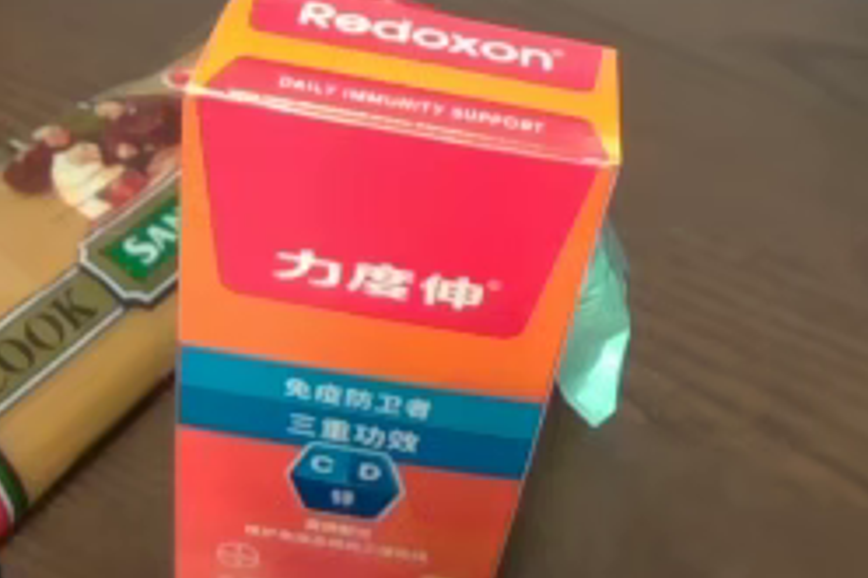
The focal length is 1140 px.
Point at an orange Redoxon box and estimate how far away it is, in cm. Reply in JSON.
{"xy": [400, 152], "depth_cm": 17.7}
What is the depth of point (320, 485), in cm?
22.5
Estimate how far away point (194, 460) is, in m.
0.221
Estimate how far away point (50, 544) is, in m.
0.264
